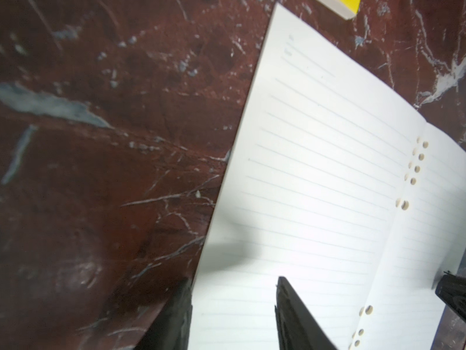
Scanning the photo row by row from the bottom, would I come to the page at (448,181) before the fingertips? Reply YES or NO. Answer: NO.
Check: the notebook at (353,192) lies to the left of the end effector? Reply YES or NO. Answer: NO
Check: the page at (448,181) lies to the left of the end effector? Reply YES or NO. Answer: NO
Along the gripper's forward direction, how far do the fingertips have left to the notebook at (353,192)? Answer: 54 millimeters forward.
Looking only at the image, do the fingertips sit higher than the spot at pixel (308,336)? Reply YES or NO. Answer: YES.
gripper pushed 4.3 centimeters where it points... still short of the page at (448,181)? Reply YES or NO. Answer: YES
